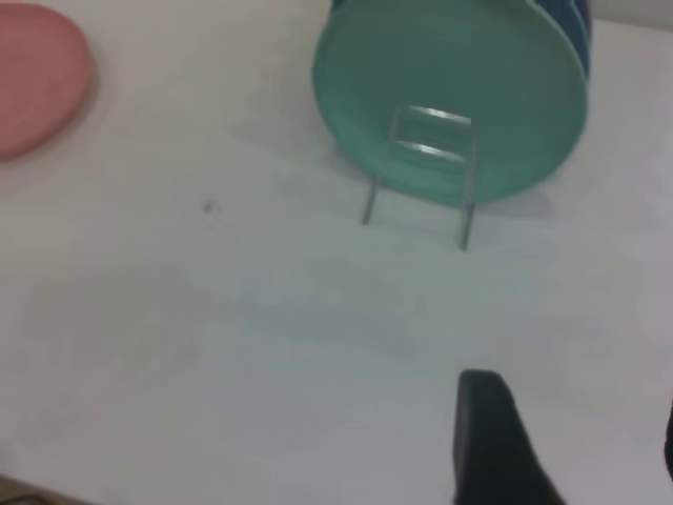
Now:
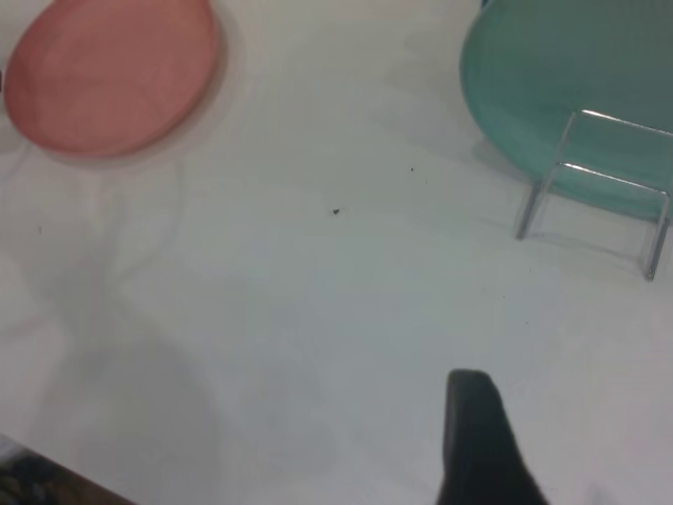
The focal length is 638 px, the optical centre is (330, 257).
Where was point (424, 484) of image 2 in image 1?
[295, 421]
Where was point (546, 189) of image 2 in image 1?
[380, 182]
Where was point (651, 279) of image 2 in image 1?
[464, 249]
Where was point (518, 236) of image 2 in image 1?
[364, 222]
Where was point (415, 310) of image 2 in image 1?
[282, 283]
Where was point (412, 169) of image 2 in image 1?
[274, 172]
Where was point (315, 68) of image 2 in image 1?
[184, 92]
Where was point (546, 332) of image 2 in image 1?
[389, 293]
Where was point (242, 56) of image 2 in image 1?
[114, 80]
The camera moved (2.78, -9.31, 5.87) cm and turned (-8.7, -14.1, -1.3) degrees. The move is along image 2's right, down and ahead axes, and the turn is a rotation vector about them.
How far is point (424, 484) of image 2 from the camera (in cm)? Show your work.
Match in image 1: (295, 421)
Lens distortion: small
Without the rotation = (295, 421) rotated by (8.7, 14.1, 1.3) degrees = (450, 323)
Shift in y = 323 - 484 = -161 px
Pixels from centre = 323 - 257 = 66 px
Depth = (focal length · move down - pixels from centre · move ahead) / shift = (638 · (-9.31) - 66 · 5.87) / (-161) = (-5939.78 - 387.42) / (-161) = -6327.2 / (-161) = 39.3 cm
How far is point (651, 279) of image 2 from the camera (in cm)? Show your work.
Match in image 1: (464, 249)
Lens distortion: small
Without the rotation = (464, 249) rotated by (8.7, 14.1, 1.3) degrees = (646, 151)
Shift in y = 151 - 279 = -128 px
Pixels from centre = 151 - 257 = -106 px
Depth = (focal length · move down - pixels from centre · move ahead) / shift = (638 · (-9.31) - (-106) · 5.87) / (-128) = (-5939.78 - (-622.22)) / (-128) = -5317.56 / (-128) = 41.5 cm
